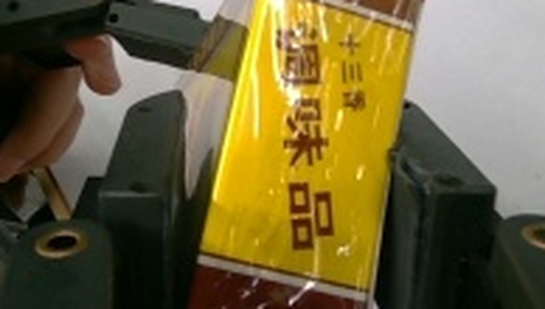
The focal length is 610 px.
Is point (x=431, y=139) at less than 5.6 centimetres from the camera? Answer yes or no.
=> No.
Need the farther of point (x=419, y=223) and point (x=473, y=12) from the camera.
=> point (x=473, y=12)
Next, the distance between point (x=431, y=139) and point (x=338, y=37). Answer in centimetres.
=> 2.1
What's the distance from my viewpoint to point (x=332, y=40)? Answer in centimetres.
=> 8.4
